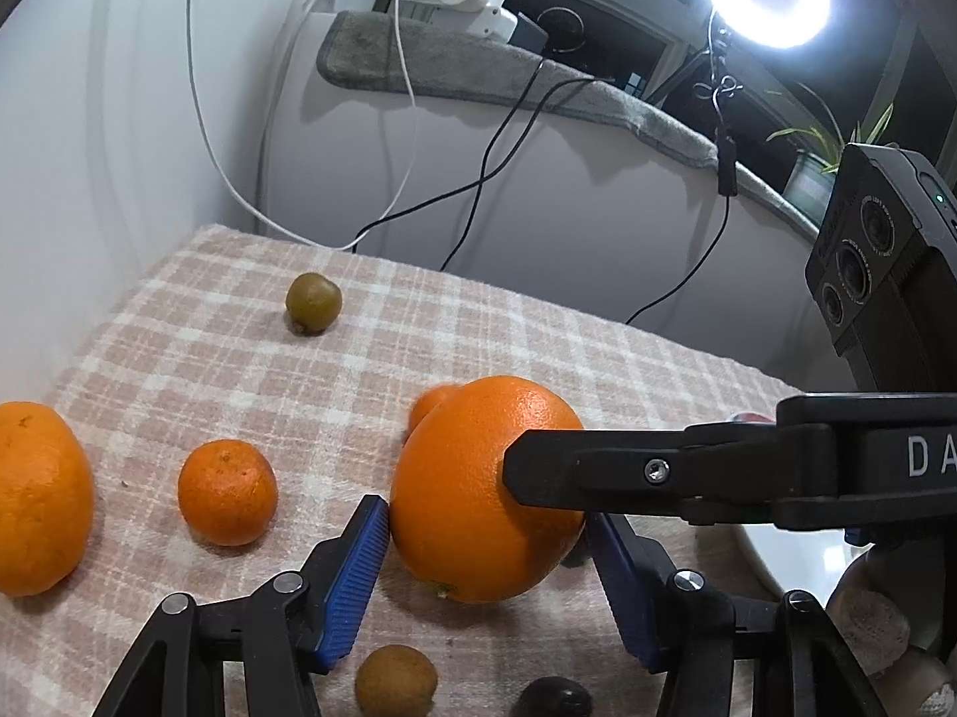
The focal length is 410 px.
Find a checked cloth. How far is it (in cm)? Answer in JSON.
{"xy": [496, 326], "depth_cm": 26.9}
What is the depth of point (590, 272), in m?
0.470
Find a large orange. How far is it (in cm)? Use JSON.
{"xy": [456, 499], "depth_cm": 10.4}
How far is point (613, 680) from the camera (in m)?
0.129
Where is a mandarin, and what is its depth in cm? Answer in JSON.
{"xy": [228, 493], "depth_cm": 11.0}
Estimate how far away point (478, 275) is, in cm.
47.0
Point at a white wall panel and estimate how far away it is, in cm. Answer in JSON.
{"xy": [563, 207], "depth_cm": 41.1}
